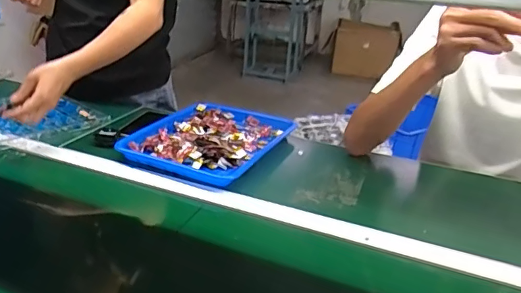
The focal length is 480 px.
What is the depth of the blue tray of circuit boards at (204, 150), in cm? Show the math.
Edges: (114, 148), (294, 124)
True size ≈ 35.8 cm
Size in pixels = √((294 - 114)² + (148 - 124)²) = 182 px
Depth = focal length · true size / size in pixels = 480 · 35.8 / 182 = 94.4 cm
